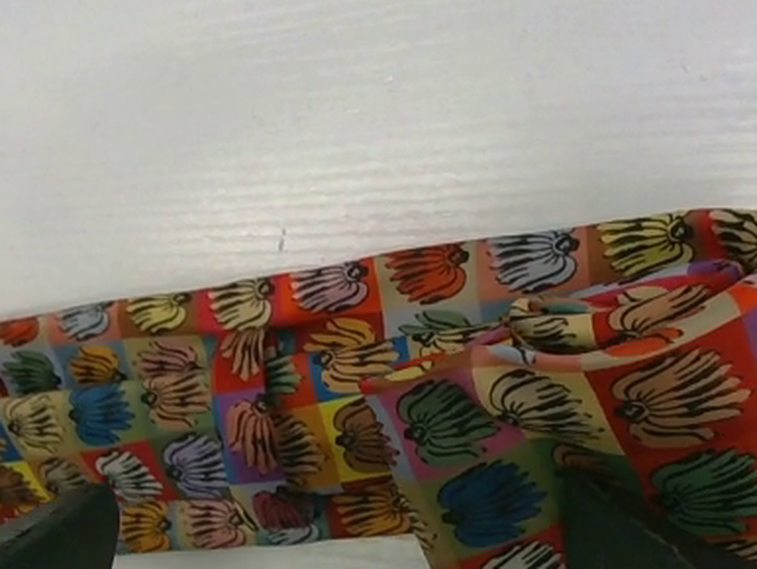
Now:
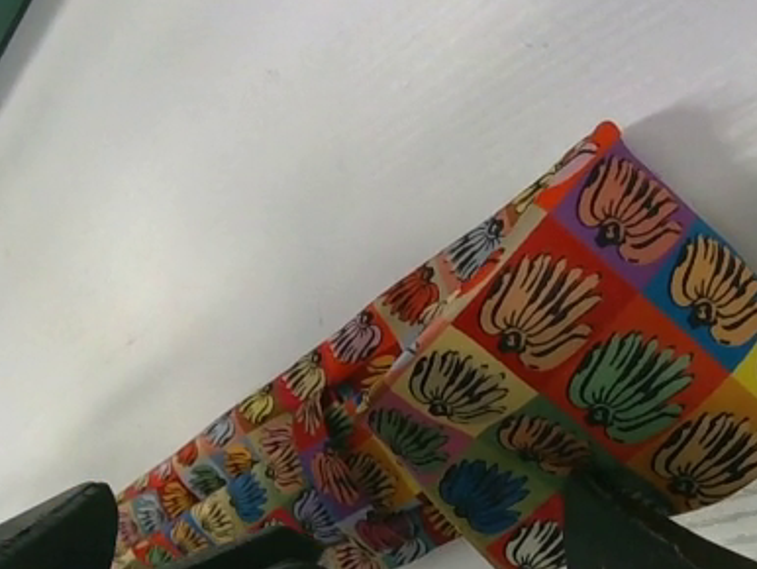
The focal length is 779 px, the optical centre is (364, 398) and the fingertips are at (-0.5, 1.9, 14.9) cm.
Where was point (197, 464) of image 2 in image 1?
[27, 347]
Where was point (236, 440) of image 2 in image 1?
[104, 340]
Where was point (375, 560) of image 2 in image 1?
[247, 532]
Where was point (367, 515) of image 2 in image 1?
[277, 488]
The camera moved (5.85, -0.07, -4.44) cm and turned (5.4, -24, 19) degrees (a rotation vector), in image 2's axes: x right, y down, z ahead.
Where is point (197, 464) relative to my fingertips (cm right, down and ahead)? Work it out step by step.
Same point in image 1: (27, 347)
Lens distortion: small
With the camera's turn undone = (27, 347) rotated by (-5.4, 24, -19) degrees = (380, 473)
Shift in x = 380 - 197 = 183 px
Pixels from centre = 380 - 364 = 16 px
Depth = (focal length * move right - pixels from centre * move ahead) / shift = (779 * 5.85 - 16 * (-4.44)) / 183 = (4557.15 - (-71.04)) / 183 = 4628.19 / 183 = 25.3 cm
Right of the camera = (x - centre x) * depth / focal length = (197 - 364) * 25.3 / 779 = -5.4 cm
Down from the camera = (y - centre y) * depth / focal length = (464 - 398) * 25.3 / 779 = 2.1 cm
From the fingertips = (right, down, depth) - fingertips = (-5.4, 2.1, 25.3) - (-0.5, 1.9, 14.9) = (-4.9, 0.2, 10.4) cm
If I closed now, would that point be between the fingertips? no
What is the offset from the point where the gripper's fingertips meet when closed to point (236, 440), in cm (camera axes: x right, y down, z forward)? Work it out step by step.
Same point in image 1: (104, 340)
Lens distortion: small
With the camera's turn undone = (104, 340) rotated by (-5.4, 24, -19) degrees = (442, 445)
Shift in x = 442 - 236 = 206 px
Pixels from centre = 442 - 364 = 78 px
Depth = (focal length * move right - pixels from centre * move ahead) / shift = (779 * 5.85 - 78 * (-4.44)) / 206 = (4557.15 - (-346.32)) / 206 = 4903.47 / 206 = 23.8 cm
Right of the camera = (x - centre x) * depth / focal length = (236 - 364) * 23.8 / 779 = -3.9 cm
Down from the camera = (y - centre y) * depth / focal length = (440 - 398) * 23.8 / 779 = 1.3 cm
From the fingertips = (right, down, depth) - fingertips = (-3.9, 1.3, 23.8) - (-0.5, 1.9, 14.9) = (-3.4, -0.6, 8.9) cm
If I closed now, would that point be between the fingertips? no
